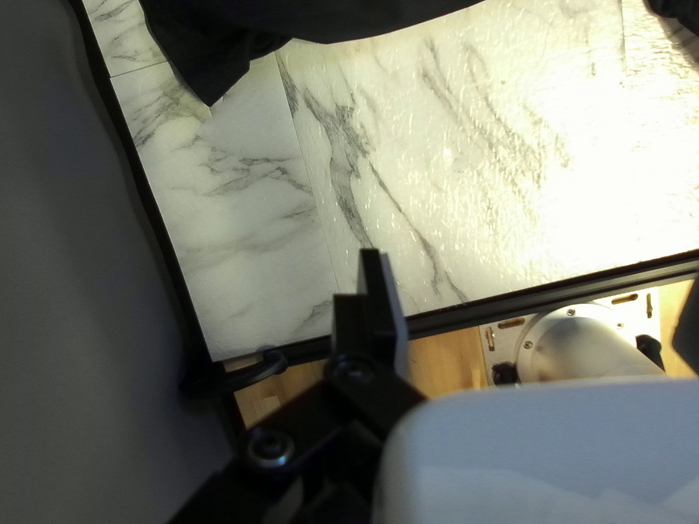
the point at x=214, y=377 camera depth: 569 millimeters
the point at x=160, y=414 camera depth: 491 millimeters
the point at x=102, y=166 camera depth: 470 millimeters
the point at x=644, y=408 camera depth: 81 millimeters
the point at x=630, y=204 camera depth: 546 millimeters
the point at x=571, y=423 camera depth: 78 millimeters
distance from camera to the point at x=385, y=95: 505 millimeters
